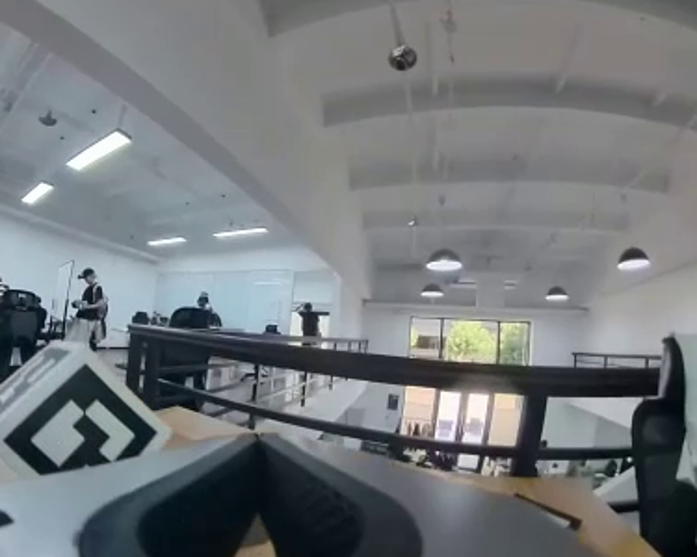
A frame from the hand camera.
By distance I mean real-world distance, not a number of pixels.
- Report the point-to-point distance between pixel 478,97 and pixel 387,151. A rough figure will do.
- About 1.4 m apart.
- Give the depth of pixel 188,364 relative to the camera. A rough figure will do.
- Depth: 1.5 m.
- I want to know how far pixel 264,546 is from the camera. A rough figure will do.
- Close to 0.3 m.
- Work out how much farther pixel 387,151 lies from the camera than pixel 155,348 does. A rough figure will do.
- By about 2.8 m.
- I'd like the distance from the camera to pixel 342,177. A rough figure will do.
- About 4.2 m from the camera.
- Estimate how far pixel 342,177 lies from pixel 155,348 in the physical scene. A rough figure will do.
- Roughly 3.8 m.
- How far does the camera sit from pixel 478,97? A rough figure will do.
- 2.8 m from the camera.
